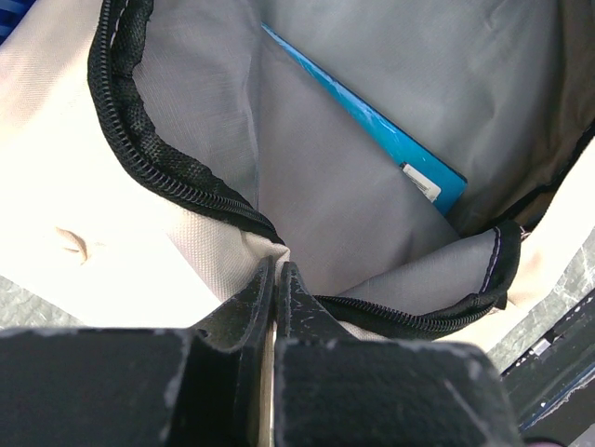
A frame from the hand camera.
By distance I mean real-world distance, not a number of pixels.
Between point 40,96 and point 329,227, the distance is 0.20 m.
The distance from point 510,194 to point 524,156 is 0.03 m.
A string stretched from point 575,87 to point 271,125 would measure 0.21 m.
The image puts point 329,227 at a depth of 0.25 m.
